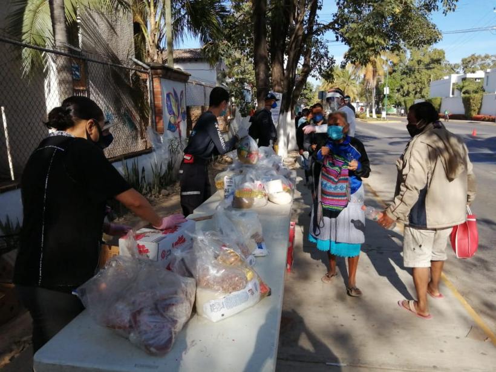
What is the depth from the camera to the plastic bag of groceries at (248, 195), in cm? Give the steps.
Opposite edges: (233, 196), (267, 196)
True size across the view ~ 32.0 cm
Apparent size = 267 - 233 = 34 px
Focal length ~ 380 px
Depth = focal length * true size / apparent size = 380 * 32.0 / 34 = 357.6 cm
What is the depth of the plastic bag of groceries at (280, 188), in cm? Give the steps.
Opposite edges: (277, 175), (277, 204)
True size across the view ~ 29.0 cm
Apparent size = 204 - 175 = 29 px
Depth = focal length * true size / apparent size = 380 * 29.0 / 29 = 380.0 cm
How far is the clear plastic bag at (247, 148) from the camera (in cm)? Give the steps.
Opposite edges: (248, 135), (248, 164)
True size across the view ~ 33.6 cm
Apparent size = 164 - 135 = 29 px
Depth = focal length * true size / apparent size = 380 * 33.6 / 29 = 440.3 cm
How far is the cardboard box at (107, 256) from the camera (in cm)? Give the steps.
Opposite edges: (103, 244), (103, 267)
True size across the view ~ 13.7 cm
Apparent size = 267 - 244 = 23 px
Depth = focal length * true size / apparent size = 380 * 13.7 / 23 = 226.3 cm
